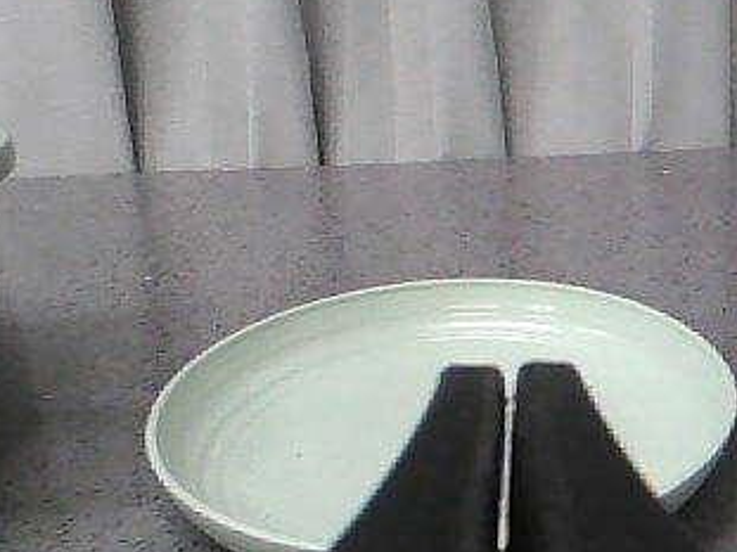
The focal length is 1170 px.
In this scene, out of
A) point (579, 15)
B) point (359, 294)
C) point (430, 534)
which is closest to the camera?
point (430, 534)

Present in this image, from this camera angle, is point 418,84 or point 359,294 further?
point 418,84

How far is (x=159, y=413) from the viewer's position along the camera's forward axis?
41.2cm

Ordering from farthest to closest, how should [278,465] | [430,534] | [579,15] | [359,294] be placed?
1. [579,15]
2. [359,294]
3. [278,465]
4. [430,534]

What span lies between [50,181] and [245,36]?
0.523 ft

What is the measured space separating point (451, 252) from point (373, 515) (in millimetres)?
532

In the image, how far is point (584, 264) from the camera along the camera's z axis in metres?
0.588

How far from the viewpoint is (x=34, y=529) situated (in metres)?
0.406

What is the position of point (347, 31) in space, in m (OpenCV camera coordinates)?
(-0.015, -0.162, 0.784)

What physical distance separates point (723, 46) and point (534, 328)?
363 millimetres

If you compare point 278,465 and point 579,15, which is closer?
point 278,465

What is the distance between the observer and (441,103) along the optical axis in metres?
0.781

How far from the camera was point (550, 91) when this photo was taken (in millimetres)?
781

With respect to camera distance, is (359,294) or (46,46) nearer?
(359,294)

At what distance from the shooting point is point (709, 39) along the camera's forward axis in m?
0.747

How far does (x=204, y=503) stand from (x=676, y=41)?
49.5 centimetres

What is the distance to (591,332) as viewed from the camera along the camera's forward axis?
46.1cm

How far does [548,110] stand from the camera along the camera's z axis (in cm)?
78.5

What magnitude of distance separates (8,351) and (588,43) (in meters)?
0.416

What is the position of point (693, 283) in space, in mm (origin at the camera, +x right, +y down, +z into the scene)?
(154, 4, 553)

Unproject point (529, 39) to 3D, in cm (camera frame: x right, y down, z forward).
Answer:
(10.6, -15.7, 77.0)

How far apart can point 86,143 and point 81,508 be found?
44.0 centimetres

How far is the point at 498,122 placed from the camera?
0.784 metres
